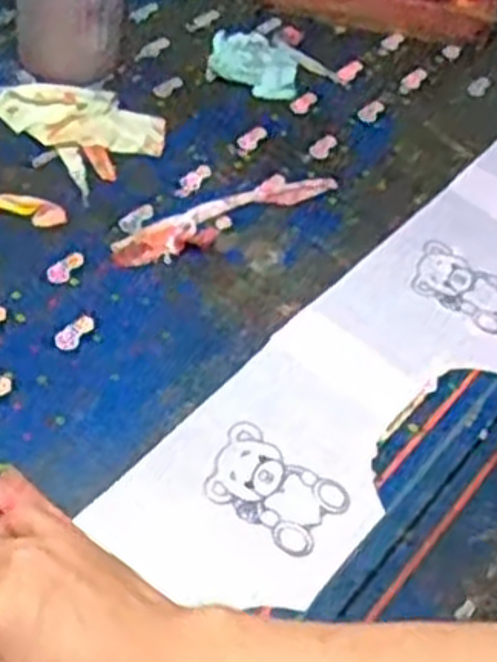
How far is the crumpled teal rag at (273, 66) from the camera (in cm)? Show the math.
Opposite edges: (213, 37), (338, 83)
Actual size: about 12.7 cm
Apparent size = sqrt((338 - 213)^2 + (83 - 37)^2) = 133 px
Focal length: about 1000 px
Distance = focal length * actual size / apparent size = 1000 * 12.7 / 133 = 95.5 cm
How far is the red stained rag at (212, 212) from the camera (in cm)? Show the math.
Opposite edges: (115, 264), (332, 178)
Actual size: about 18.9 cm
Apparent size = sqrt((332 - 115)^2 + (264 - 178)^2) = 233 px
Distance = focal length * actual size / apparent size = 1000 * 18.9 / 233 = 81.1 cm
